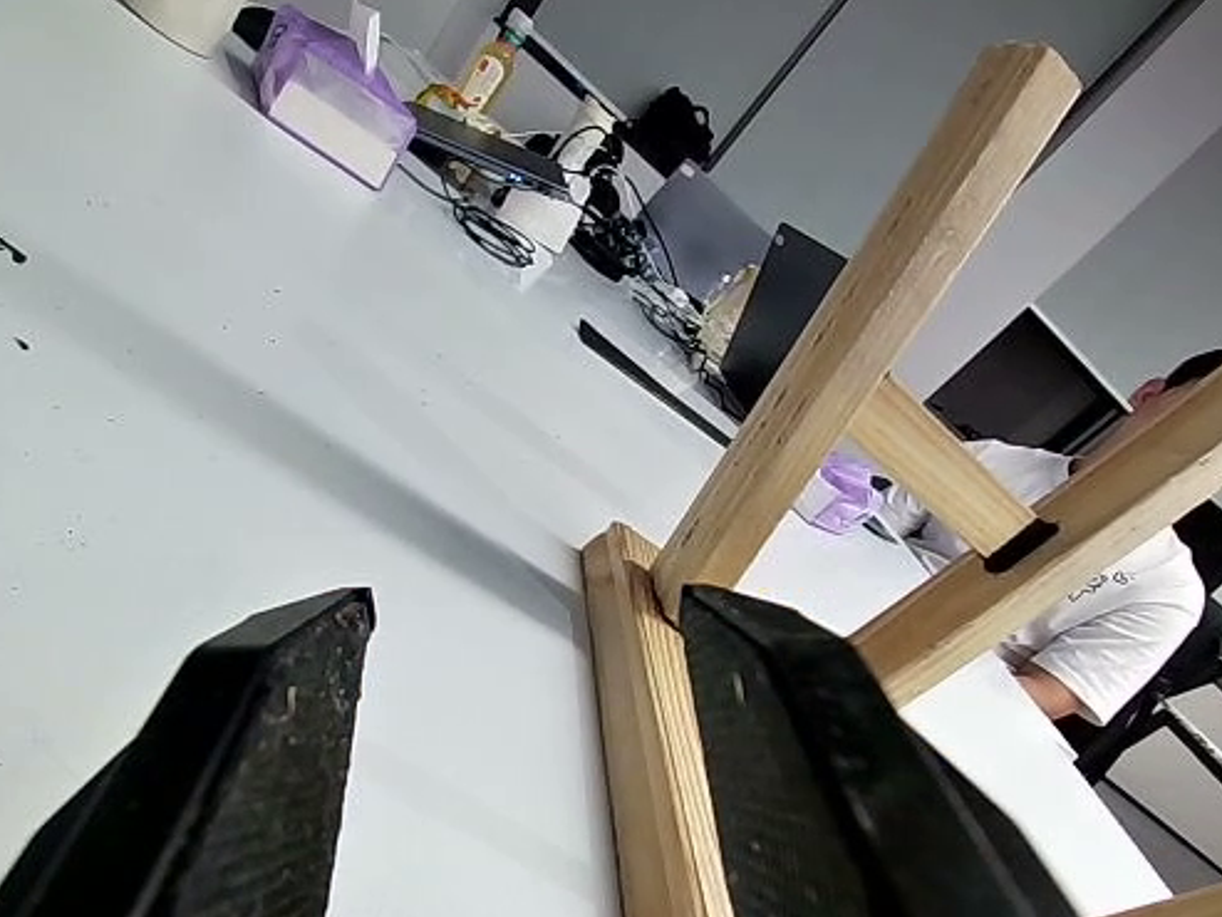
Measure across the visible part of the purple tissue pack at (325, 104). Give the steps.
Real size ≈ 7.3 cm
Endpoints: (301, 141), (359, 54)
Apparent size = sqrt((359 - 301)^2 + (141 - 54)^2) = 105 px
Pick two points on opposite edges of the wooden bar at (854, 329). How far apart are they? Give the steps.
Real size ≈ 3.0 cm
Endpoints: (821, 307), (896, 356)
Apparent size = sqrt((896 - 821)^2 + (356 - 307)^2) = 90 px
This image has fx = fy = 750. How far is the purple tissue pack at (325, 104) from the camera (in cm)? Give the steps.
Depth = focal length * real size / apparent size = 750 * 7.3 / 105 = 52.1 cm
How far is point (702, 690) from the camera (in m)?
0.096
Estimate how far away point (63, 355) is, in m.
0.210
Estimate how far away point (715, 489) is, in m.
0.283
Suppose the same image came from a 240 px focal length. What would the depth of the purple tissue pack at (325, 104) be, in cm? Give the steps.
Depth = focal length * real size / apparent size = 240 * 7.3 / 105 = 16.7 cm
